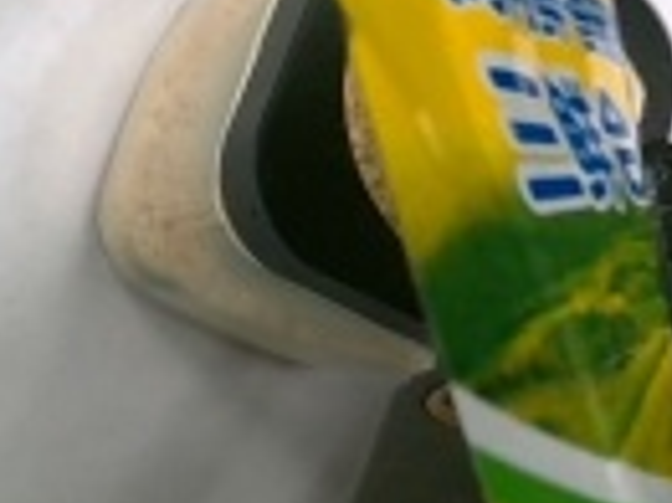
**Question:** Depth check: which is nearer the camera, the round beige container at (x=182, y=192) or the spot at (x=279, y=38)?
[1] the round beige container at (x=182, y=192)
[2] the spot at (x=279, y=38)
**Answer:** [2]

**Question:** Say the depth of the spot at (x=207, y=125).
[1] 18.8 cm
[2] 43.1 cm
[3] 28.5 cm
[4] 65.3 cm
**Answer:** [1]

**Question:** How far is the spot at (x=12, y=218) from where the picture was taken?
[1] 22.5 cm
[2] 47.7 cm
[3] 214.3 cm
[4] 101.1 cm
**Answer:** [1]

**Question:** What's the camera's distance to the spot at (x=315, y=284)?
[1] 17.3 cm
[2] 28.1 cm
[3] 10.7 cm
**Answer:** [1]

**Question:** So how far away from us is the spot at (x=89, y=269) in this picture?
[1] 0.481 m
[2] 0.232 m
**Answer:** [2]

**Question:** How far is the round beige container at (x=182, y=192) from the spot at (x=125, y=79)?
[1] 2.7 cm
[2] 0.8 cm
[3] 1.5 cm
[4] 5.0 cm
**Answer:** [4]

